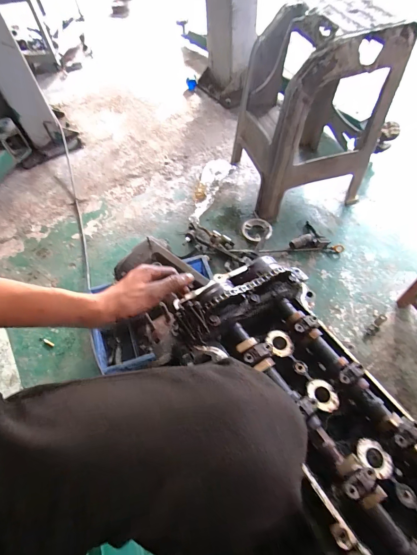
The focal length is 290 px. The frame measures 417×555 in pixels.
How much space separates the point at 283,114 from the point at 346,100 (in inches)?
24.72

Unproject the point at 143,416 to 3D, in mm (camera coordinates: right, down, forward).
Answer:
(-51, 108, 217)

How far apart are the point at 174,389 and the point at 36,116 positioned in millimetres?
1764

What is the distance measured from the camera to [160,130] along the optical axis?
1730 millimetres

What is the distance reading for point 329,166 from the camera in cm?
115.2

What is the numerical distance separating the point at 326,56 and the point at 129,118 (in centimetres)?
129.0

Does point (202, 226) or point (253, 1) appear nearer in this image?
point (202, 226)

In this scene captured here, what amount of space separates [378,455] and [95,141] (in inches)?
74.86

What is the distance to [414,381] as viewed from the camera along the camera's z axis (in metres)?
0.900

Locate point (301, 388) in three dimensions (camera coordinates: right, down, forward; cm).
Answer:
(12.8, 15.4, 39.7)

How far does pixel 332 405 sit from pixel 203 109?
74.18 inches

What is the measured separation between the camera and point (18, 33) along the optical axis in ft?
6.770

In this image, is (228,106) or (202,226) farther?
(228,106)

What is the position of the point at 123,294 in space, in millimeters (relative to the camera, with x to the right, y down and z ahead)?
(-103, 21, 344)

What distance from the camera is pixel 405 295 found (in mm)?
1047

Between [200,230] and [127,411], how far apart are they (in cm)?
107.3

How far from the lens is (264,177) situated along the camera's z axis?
3.968 ft

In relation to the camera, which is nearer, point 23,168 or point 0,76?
point 0,76

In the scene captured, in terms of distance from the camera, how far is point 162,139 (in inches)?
66.48

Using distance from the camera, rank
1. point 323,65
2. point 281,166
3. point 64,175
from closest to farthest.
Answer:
point 323,65
point 281,166
point 64,175

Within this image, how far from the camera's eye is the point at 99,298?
13.40 inches

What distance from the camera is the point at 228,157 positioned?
154.9cm

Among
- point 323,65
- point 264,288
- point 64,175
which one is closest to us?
point 264,288
